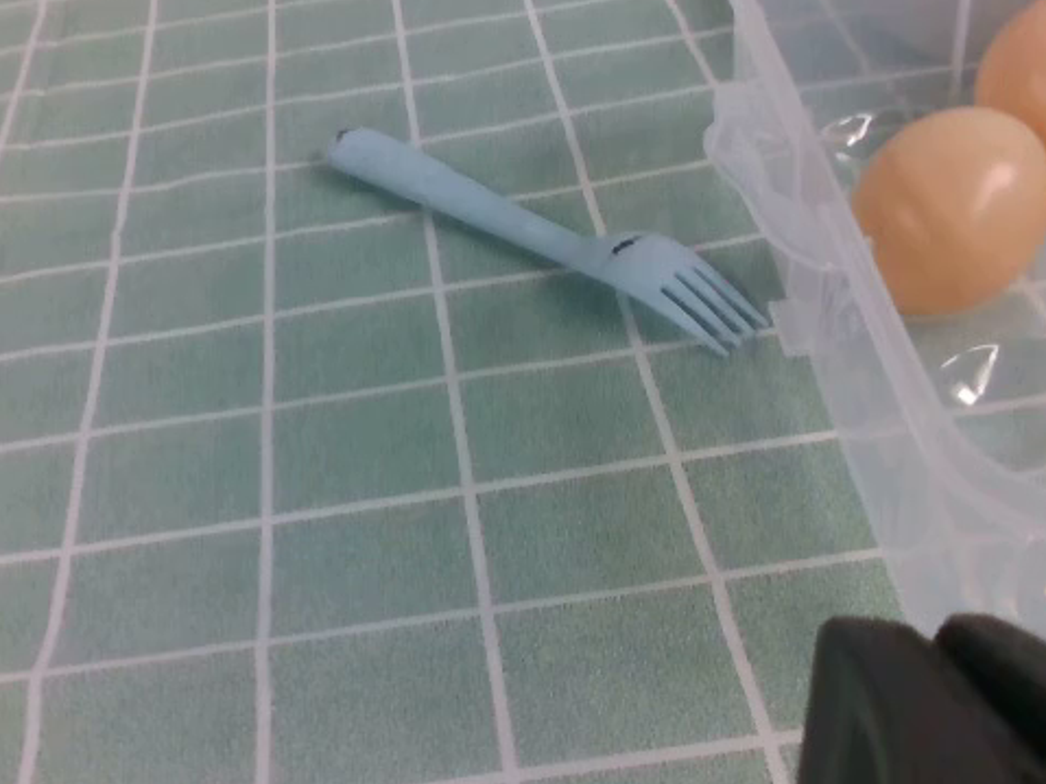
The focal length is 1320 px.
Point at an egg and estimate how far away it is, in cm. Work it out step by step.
Position in the image: (955, 195)
Opposite edges: (922, 118), (998, 294)
Apparent span = √((998 - 922)² + (294 - 118)²) = 192 px
True span ≈ 4.6 cm
Depth = focal length · true span / apparent span = 1320 · 4.6 / 192 = 31.6 cm
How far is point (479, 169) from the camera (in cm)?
41.9
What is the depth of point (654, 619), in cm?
27.6
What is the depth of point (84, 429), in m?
0.355
